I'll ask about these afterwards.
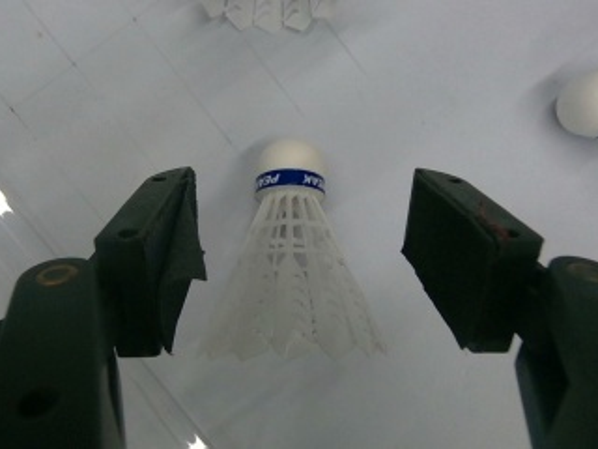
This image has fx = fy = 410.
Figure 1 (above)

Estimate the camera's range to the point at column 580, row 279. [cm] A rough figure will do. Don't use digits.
Eight centimetres
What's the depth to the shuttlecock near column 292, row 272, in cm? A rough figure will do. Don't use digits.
Twelve centimetres
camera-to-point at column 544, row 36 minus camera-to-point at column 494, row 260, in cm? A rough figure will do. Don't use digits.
Nine centimetres
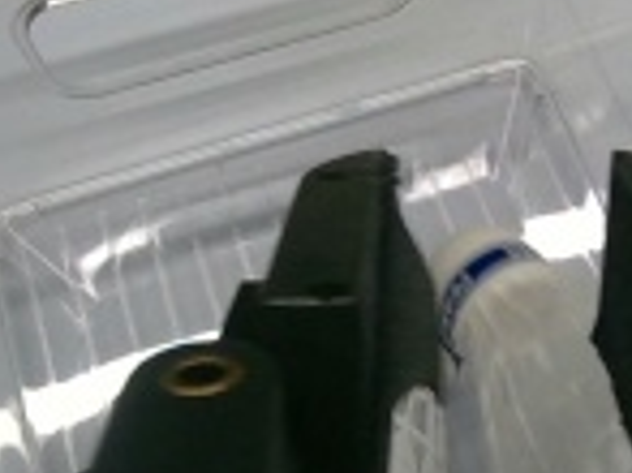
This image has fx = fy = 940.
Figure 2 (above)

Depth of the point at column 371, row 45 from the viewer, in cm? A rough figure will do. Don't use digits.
Twenty-six centimetres
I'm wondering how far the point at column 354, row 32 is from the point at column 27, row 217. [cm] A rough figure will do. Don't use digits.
Ten centimetres
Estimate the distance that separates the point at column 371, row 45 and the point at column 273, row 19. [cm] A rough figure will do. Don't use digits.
Three centimetres
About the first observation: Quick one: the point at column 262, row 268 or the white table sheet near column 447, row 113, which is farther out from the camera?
The white table sheet near column 447, row 113
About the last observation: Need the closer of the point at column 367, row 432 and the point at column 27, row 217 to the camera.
The point at column 367, row 432
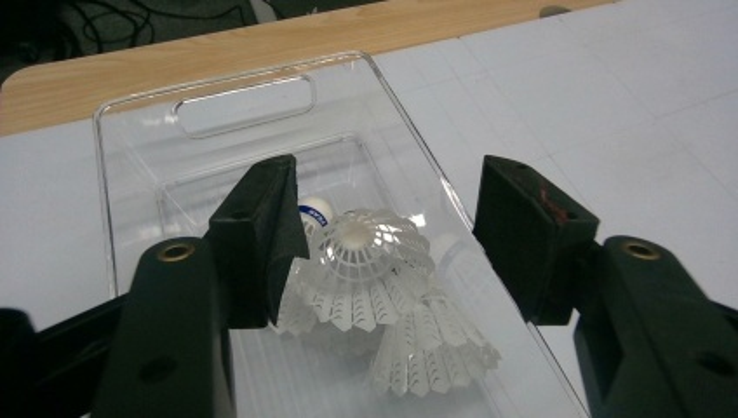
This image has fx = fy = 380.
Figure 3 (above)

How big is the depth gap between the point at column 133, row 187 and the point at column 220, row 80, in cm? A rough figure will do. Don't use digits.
Five centimetres
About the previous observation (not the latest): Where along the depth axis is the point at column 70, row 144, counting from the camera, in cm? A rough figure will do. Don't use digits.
Twenty-six centimetres
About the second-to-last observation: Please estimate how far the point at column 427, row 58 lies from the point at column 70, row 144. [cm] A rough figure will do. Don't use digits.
Ten centimetres
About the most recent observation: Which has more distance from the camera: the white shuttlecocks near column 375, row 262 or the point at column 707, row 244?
The point at column 707, row 244
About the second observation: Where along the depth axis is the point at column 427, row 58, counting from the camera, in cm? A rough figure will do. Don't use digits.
Twenty-six centimetres
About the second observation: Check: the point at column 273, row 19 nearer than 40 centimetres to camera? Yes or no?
Yes
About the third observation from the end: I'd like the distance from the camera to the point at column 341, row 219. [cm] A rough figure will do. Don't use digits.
Seventeen centimetres
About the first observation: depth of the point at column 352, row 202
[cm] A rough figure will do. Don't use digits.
Seventeen centimetres
